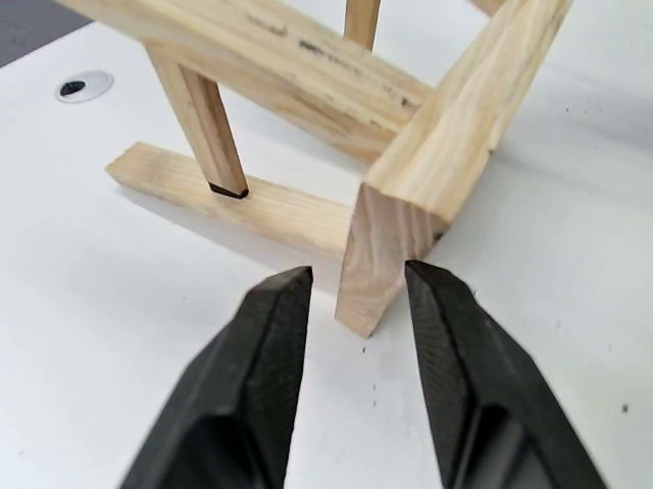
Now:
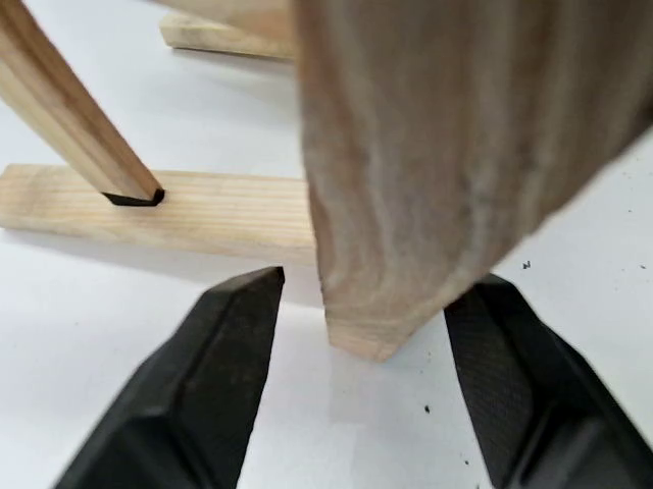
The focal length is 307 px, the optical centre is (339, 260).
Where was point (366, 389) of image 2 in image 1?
[323, 330]
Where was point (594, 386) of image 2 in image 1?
on the gripper
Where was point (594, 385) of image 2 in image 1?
on the gripper
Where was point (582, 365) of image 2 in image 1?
on the gripper
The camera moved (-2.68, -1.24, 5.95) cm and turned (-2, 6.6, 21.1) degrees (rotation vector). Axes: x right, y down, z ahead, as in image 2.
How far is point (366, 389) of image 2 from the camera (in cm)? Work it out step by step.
In image 1: (323, 330)
Lens distortion: small
Without the rotation = (323, 330) rotated by (2, -6.6, -21.1) degrees = (313, 327)
Shift in y = 327 - 389 = -62 px
Pixels from centre = 327 - 260 = 67 px
Depth = (focal length * move down - pixels from centre * move ahead) / shift = (307 * (-1.24) - 67 * 5.95) / (-62) = (-380.68 - 398.65) / (-62) = -779.33 / (-62) = 12.6 cm
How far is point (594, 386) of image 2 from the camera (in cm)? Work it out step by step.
In image 1: it moves with the camera, so can't triangulate
Estimated depth ≈ 5.9 cm
